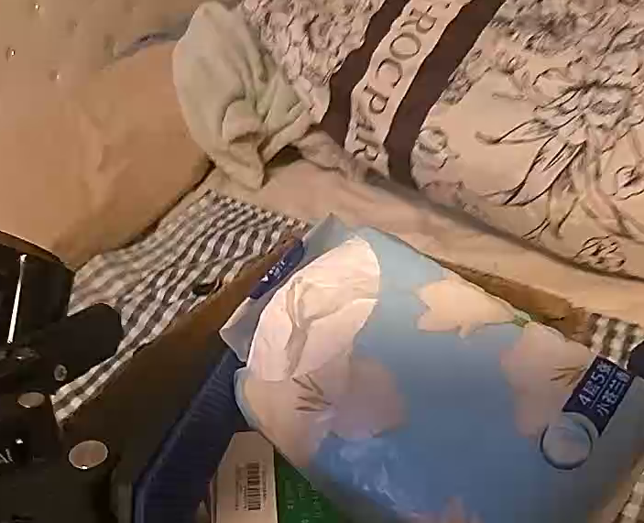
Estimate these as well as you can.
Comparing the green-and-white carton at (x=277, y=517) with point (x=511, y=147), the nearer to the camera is the green-and-white carton at (x=277, y=517).
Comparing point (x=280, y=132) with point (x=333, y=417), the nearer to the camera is point (x=333, y=417).
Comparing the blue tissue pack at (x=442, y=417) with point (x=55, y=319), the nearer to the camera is the blue tissue pack at (x=442, y=417).
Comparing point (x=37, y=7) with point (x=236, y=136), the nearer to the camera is point (x=236, y=136).
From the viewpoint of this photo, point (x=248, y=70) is 79.2 cm away.
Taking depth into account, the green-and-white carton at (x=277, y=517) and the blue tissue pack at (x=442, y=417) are 25.6 cm apart.
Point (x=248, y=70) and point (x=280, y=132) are 11.0 cm apart.
